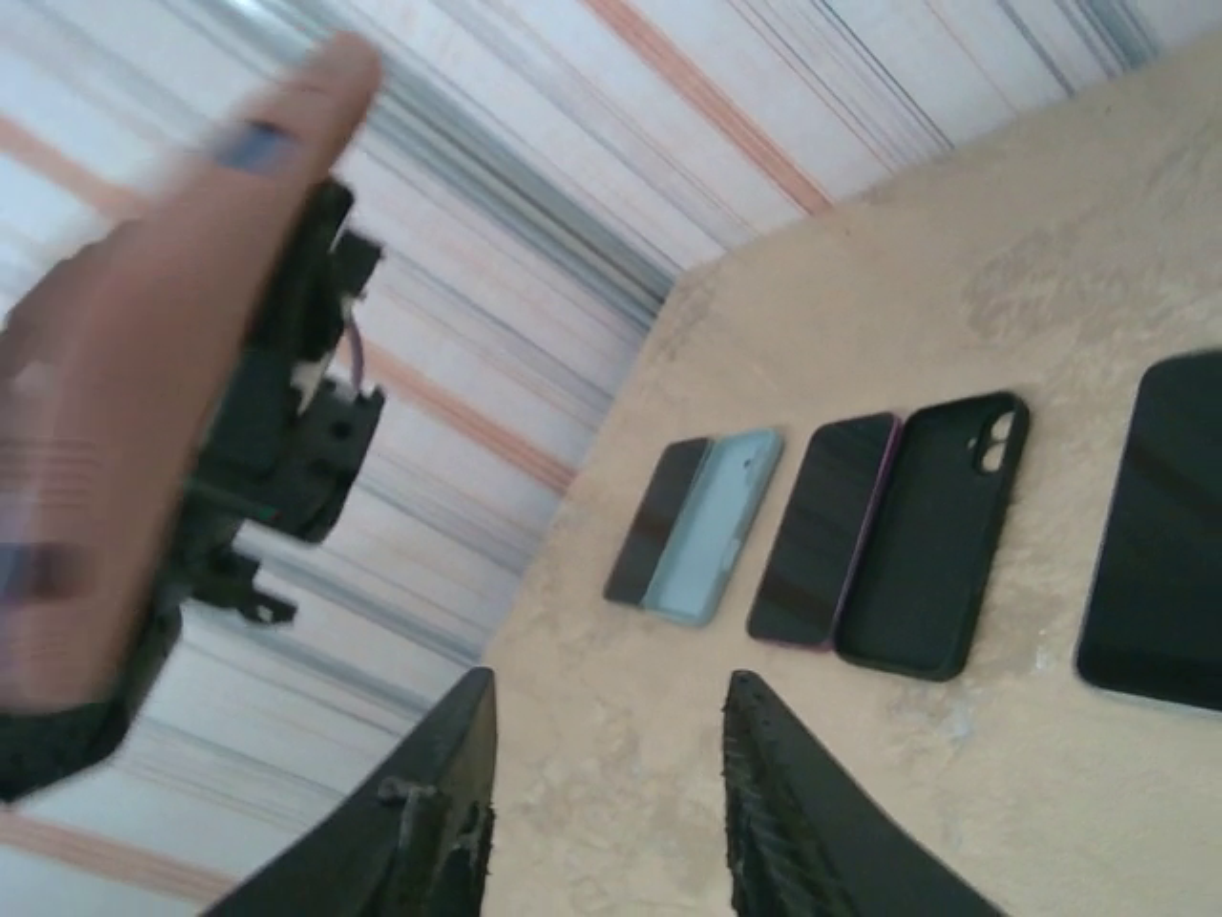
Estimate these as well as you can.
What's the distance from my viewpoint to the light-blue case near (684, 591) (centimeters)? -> 52.6 cm
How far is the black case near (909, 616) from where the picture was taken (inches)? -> 14.1 in
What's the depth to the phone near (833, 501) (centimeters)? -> 44.3 cm
